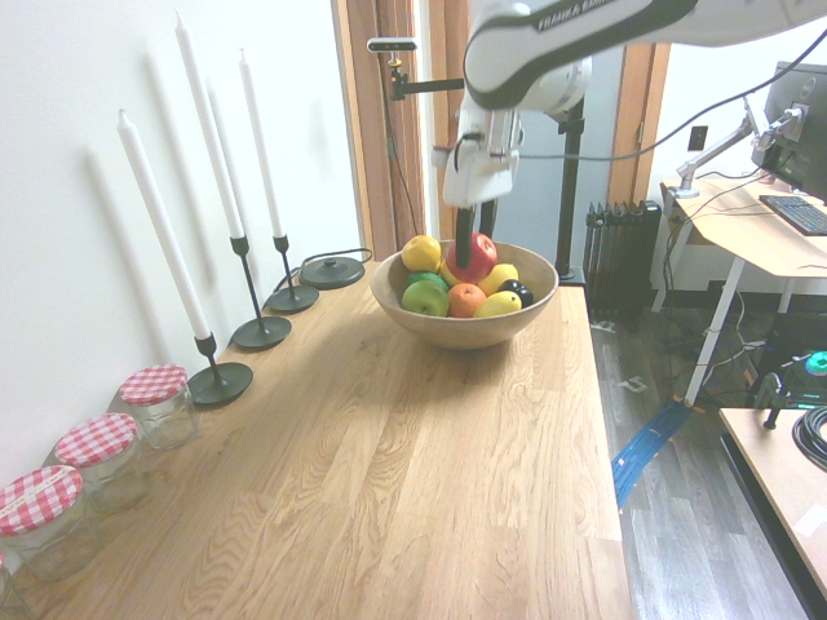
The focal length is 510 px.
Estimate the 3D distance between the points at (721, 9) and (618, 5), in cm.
8.7
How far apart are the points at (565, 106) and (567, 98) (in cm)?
1.9
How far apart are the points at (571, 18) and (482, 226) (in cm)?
35.3
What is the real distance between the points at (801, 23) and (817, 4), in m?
0.03
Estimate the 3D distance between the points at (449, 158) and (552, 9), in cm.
21.4
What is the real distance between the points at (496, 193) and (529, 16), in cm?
28.2
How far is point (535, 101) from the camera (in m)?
0.60
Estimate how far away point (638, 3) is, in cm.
46.6
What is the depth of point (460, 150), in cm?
66.6
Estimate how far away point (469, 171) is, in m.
0.67
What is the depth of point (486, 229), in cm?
81.5
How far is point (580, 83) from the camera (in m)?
0.62
